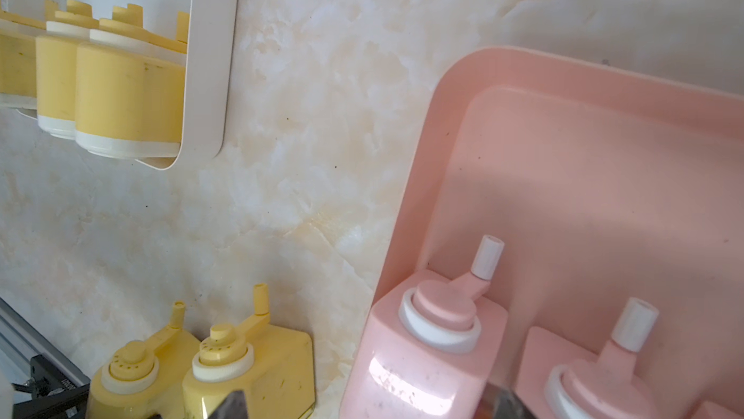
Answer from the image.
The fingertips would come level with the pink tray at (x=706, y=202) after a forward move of 7.9 cm.
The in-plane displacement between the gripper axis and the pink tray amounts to 14.5 cm to the right and 2.2 cm up.
